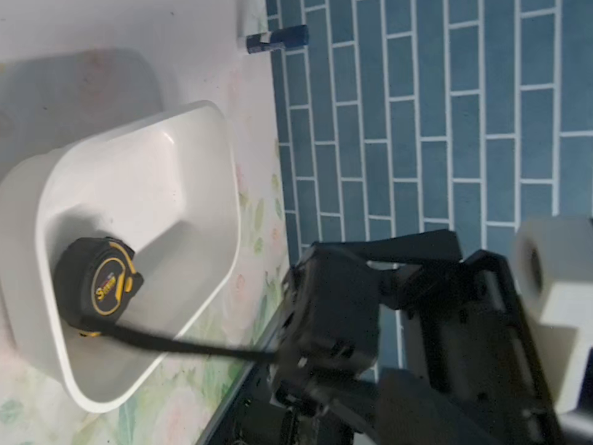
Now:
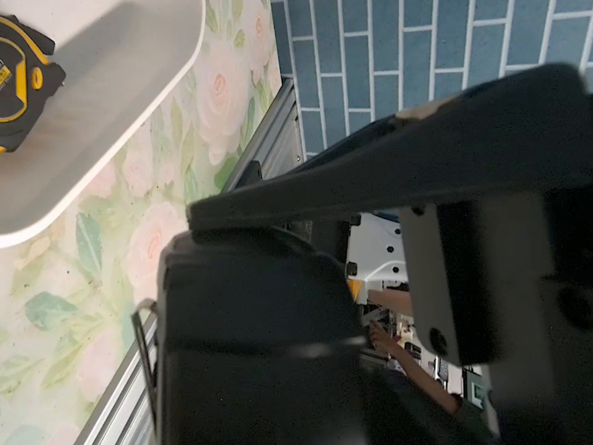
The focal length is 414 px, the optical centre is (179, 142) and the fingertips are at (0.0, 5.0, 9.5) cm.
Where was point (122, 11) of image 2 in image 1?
[178, 227]
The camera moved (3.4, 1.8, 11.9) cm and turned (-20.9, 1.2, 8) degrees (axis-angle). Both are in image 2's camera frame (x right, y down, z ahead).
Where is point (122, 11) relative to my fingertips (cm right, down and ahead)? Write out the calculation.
Match in image 1: (178, 227)
Lens distortion: small, but non-square pixels can throw off triangulation
Estimated depth: about 31.7 cm
Right of the camera: about -4.3 cm
Down from the camera: about -9.4 cm
From the fingertips = (right, down, depth) - fingertips = (-4.3, -9.4, 31.7) - (0.0, 5.0, 9.5) = (-4.3, -14.4, 22.2) cm
Between the fingers? no
